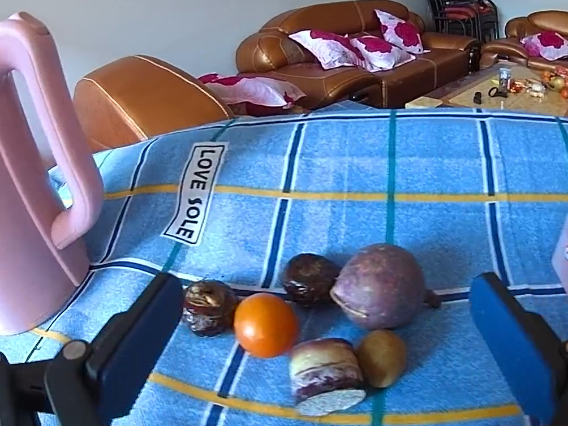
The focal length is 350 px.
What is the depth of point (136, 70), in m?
0.969
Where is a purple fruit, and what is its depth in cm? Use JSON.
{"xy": [380, 289], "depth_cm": 16.1}
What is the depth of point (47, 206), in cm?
20.1
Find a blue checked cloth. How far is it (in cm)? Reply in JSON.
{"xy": [477, 192], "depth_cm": 24.5}
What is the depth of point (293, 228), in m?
0.247
